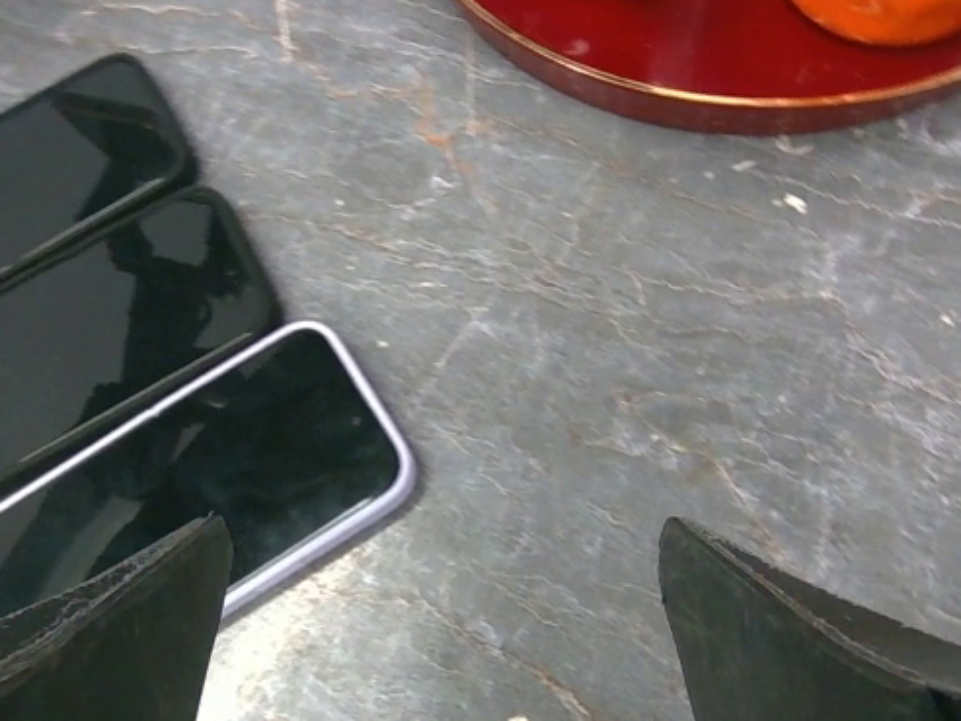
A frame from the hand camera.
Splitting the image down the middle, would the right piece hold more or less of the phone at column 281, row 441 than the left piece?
Less.

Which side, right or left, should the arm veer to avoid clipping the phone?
Right.

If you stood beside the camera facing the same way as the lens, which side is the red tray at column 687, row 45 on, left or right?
Right.

